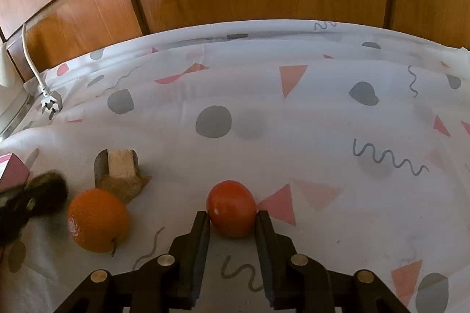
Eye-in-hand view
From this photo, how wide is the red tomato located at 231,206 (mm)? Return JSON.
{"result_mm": 25}
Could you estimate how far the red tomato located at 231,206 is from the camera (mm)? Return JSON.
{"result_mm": 110}
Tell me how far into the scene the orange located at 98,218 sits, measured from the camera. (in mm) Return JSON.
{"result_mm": 102}
